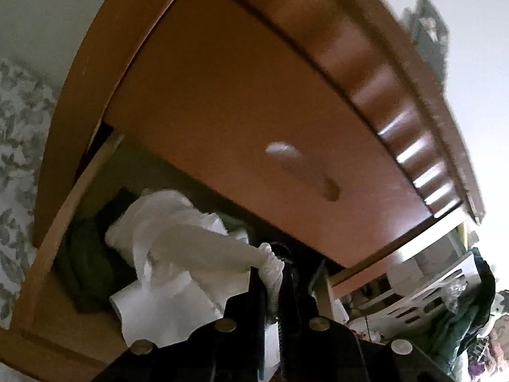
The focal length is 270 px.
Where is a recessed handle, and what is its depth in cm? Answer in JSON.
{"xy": [297, 165], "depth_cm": 24.6}
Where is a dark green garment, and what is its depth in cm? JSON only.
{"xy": [92, 271], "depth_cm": 18.8}
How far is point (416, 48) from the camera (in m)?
0.15
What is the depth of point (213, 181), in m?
0.25
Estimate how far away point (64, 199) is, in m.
0.24
